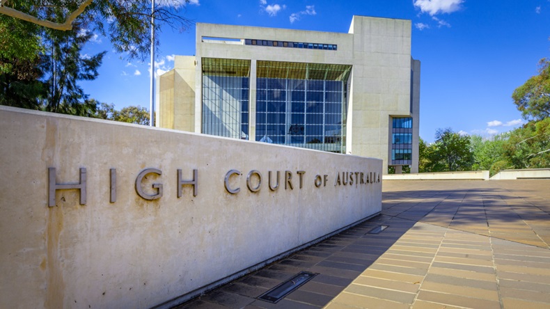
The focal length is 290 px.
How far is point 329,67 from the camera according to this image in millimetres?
43656

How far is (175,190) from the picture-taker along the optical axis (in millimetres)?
2760

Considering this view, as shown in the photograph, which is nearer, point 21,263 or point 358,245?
point 21,263

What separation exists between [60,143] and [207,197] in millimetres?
1419

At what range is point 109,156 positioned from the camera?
228cm

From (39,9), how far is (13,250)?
30.1ft

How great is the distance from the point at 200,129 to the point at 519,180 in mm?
35233

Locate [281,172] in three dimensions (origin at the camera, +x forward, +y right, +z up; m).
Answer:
(4.23, 0.10, -0.27)

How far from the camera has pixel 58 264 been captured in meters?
2.01

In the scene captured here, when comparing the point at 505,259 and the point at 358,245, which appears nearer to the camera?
the point at 505,259

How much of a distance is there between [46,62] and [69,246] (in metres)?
18.8

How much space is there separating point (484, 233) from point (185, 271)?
552 centimetres

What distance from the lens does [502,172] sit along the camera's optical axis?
28484mm

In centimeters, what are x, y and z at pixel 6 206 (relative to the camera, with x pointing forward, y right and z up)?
(179, -164, -32)

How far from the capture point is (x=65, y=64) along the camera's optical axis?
57.2ft

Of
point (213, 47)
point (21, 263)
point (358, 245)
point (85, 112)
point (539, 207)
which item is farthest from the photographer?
point (213, 47)

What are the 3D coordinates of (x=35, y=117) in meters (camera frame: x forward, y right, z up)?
(1.91, -1.55, 0.24)

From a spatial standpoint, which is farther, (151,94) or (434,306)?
(151,94)

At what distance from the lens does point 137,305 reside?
2473 millimetres

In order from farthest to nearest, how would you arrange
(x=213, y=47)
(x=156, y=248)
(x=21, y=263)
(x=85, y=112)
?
(x=213, y=47) > (x=85, y=112) > (x=156, y=248) > (x=21, y=263)

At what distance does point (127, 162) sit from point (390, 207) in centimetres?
885

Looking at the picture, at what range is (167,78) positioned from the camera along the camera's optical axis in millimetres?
44000

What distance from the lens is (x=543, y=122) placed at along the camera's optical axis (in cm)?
2619
